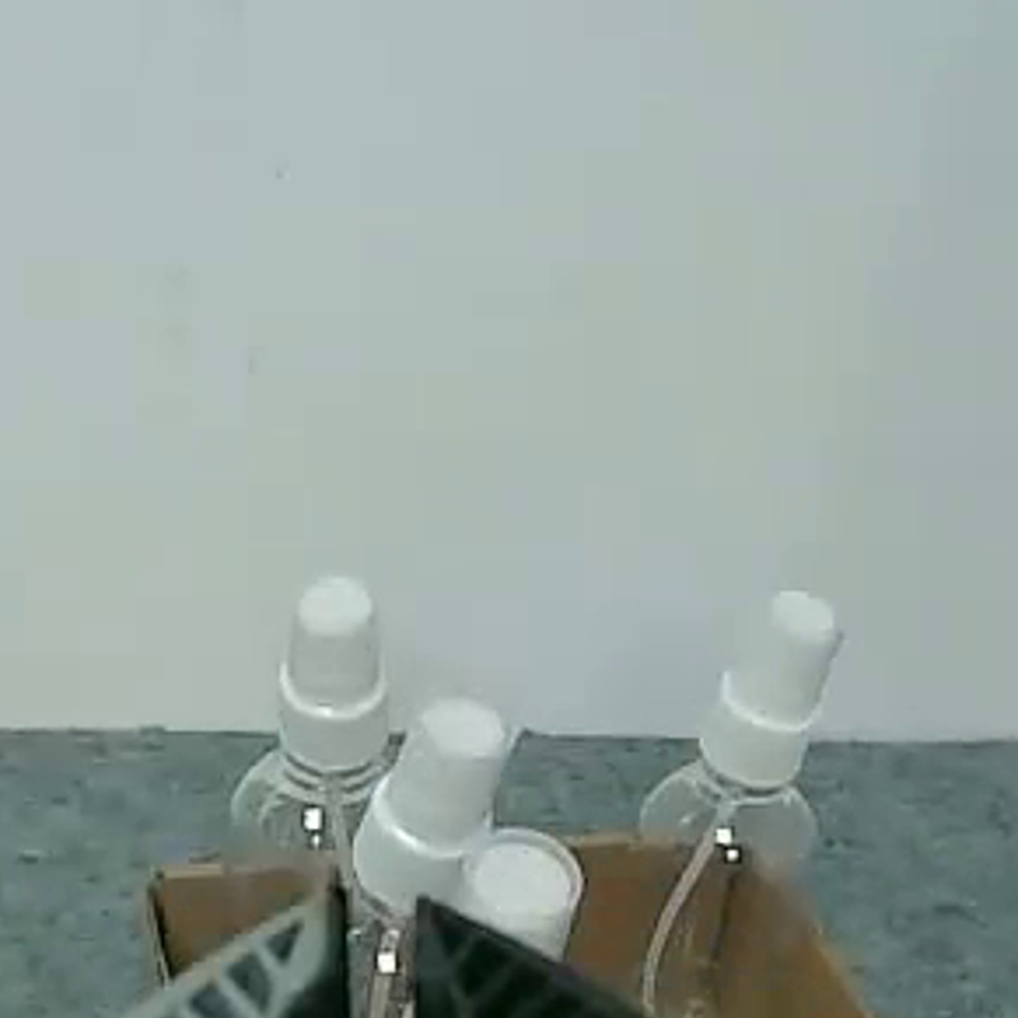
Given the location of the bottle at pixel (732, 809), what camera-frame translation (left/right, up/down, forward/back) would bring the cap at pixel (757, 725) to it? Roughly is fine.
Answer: 0cm left, 2cm down, 2cm forward.
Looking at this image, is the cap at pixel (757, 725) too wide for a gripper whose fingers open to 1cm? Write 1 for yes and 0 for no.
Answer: 1
